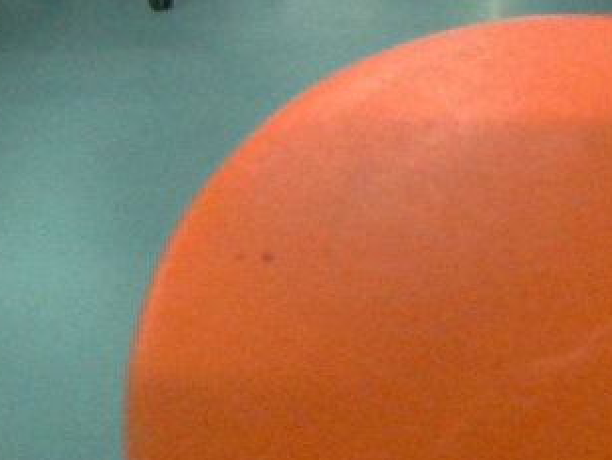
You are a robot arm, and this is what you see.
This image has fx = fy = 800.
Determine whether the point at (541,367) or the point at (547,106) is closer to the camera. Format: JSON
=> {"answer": "point at (541,367)"}
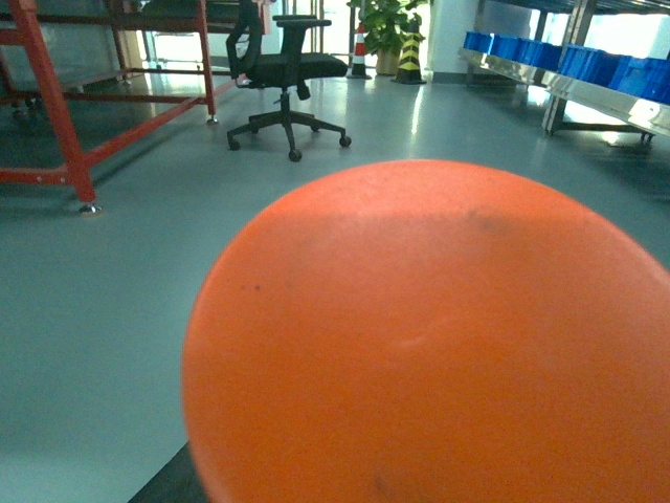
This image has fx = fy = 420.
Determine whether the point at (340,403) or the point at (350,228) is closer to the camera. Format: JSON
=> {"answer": "point at (340,403)"}
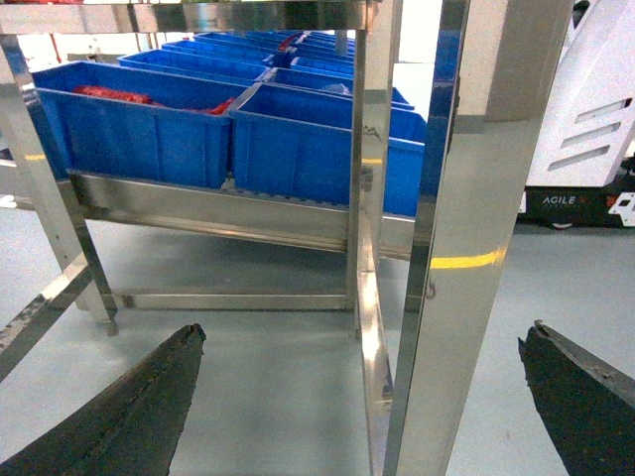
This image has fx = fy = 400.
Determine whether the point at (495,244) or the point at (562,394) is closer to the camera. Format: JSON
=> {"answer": "point at (562,394)"}
